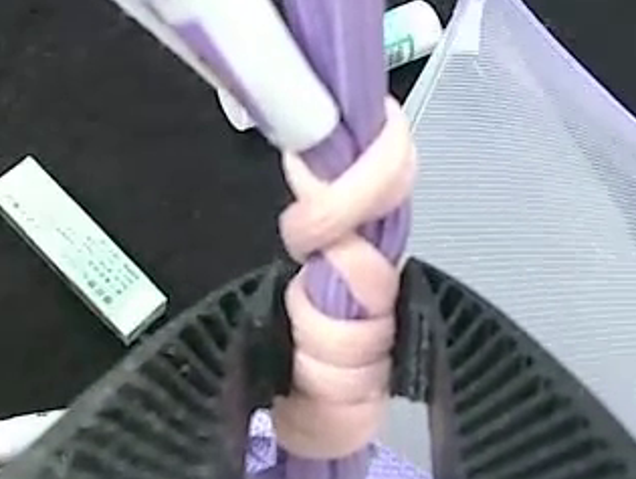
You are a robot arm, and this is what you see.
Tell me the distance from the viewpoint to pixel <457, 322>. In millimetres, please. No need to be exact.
116 millimetres
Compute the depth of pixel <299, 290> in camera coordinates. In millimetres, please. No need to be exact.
123 millimetres
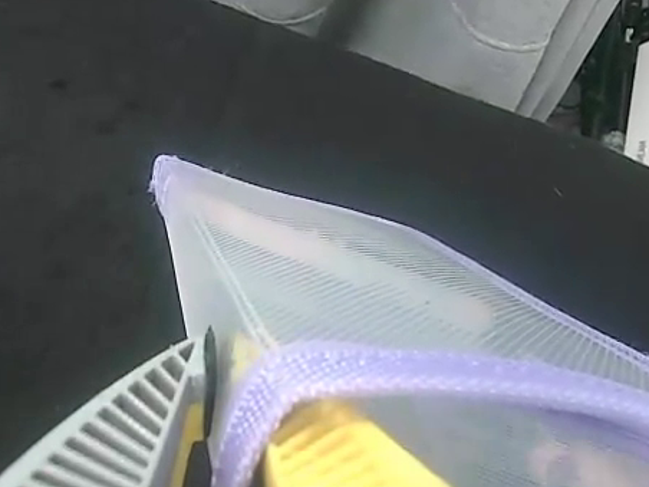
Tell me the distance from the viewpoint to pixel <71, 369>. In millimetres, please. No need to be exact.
301 millimetres
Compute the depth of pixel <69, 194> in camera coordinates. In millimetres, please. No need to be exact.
327 millimetres
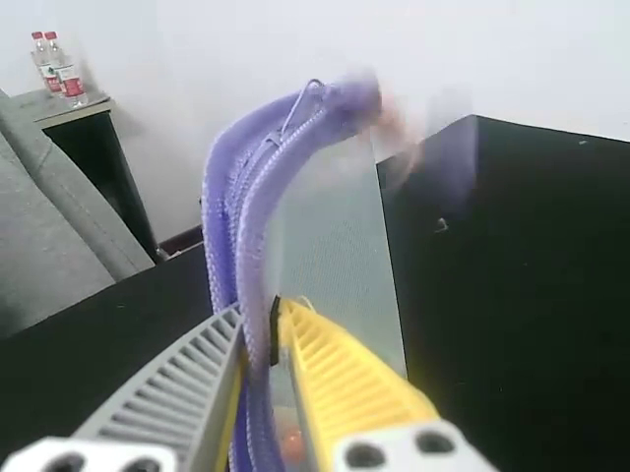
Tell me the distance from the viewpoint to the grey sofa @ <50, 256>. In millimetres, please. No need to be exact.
623 millimetres
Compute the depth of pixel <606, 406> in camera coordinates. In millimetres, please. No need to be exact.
249 millimetres
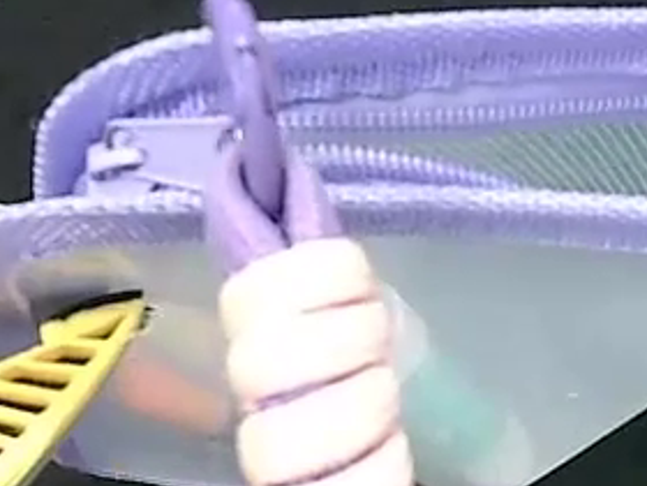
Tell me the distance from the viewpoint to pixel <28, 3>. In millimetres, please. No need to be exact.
358 millimetres
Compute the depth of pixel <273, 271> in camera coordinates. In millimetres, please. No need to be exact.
107 millimetres
